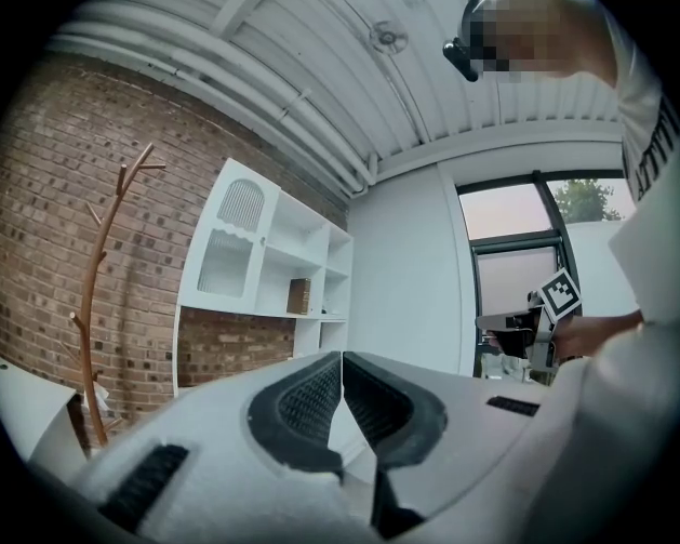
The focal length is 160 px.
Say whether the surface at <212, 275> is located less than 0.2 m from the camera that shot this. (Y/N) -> N
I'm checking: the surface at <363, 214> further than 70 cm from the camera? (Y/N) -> Y
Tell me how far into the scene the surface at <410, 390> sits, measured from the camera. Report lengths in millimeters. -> 58 mm
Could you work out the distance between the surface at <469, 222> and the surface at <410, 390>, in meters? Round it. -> 1.87 m
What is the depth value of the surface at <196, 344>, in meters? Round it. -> 0.64 m
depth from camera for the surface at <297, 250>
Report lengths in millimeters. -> 1155 mm
